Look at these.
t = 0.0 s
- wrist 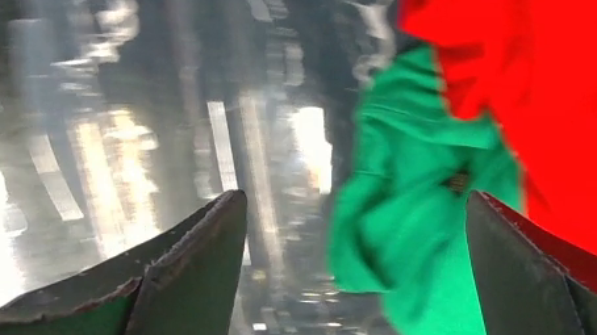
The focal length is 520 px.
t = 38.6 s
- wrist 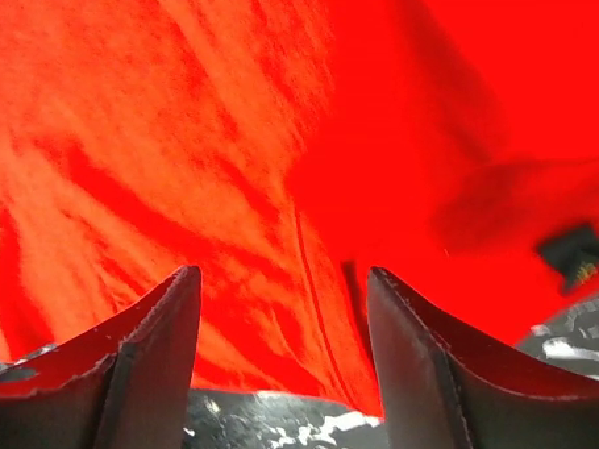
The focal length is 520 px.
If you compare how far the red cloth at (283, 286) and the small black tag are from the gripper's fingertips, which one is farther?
the small black tag
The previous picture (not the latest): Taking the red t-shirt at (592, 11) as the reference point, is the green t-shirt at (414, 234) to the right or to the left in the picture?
left
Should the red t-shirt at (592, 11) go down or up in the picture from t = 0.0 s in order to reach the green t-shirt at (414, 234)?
down
